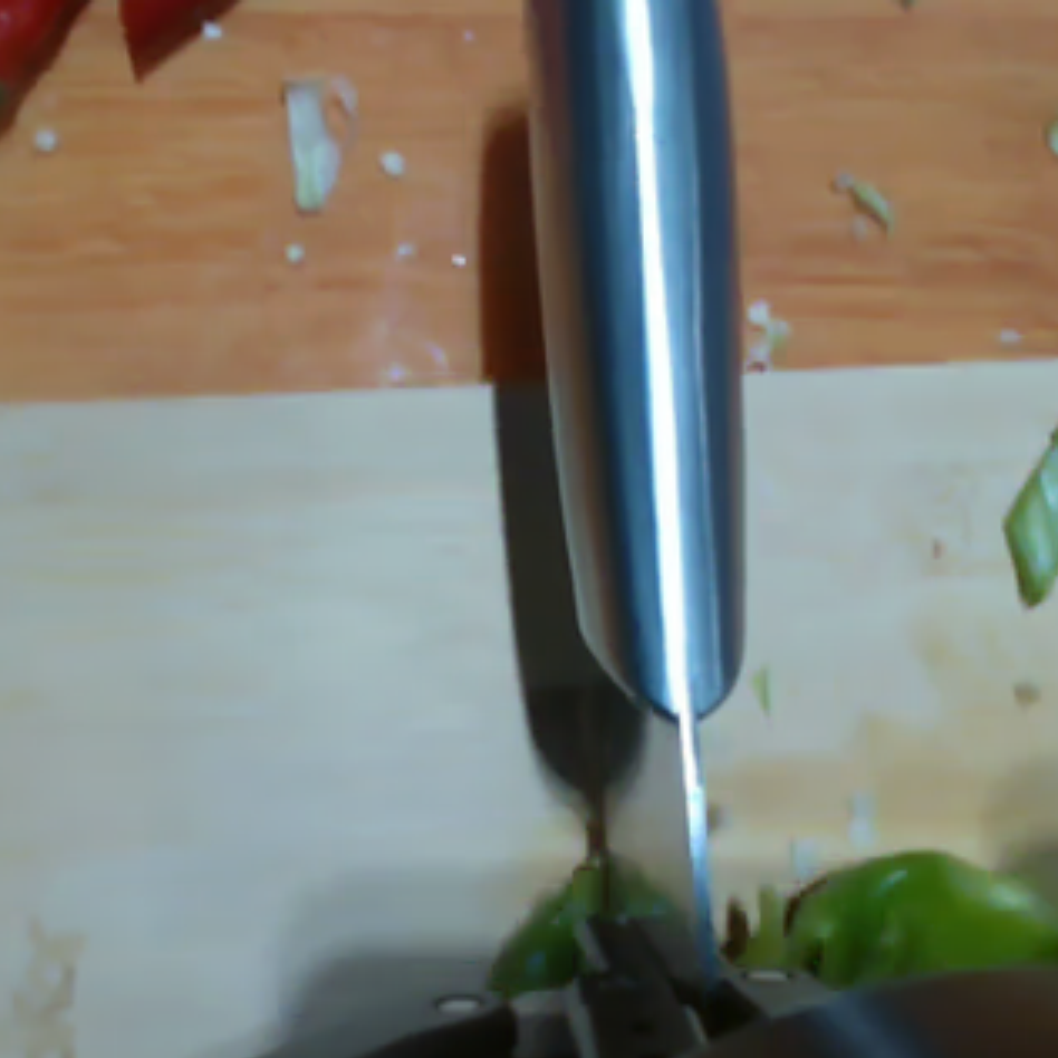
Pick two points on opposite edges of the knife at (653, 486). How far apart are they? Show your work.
Actual size ≈ 2.1 cm
Edges: (559, 491), (740, 482)
Size in pixels = √((740 − 559)² + (491 − 482)²) = 181 px
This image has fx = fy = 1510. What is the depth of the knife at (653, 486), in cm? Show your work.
Distance from the camera = focal length × actual size / size in pixels = 1510 × 2.1 / 181 = 17.5 cm
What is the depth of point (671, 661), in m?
0.172
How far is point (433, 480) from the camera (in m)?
0.252
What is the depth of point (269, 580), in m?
0.250
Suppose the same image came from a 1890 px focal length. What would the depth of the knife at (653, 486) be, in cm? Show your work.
Distance from the camera = focal length × actual size / size in pixels = 1890 × 2.1 / 181 = 21.9 cm
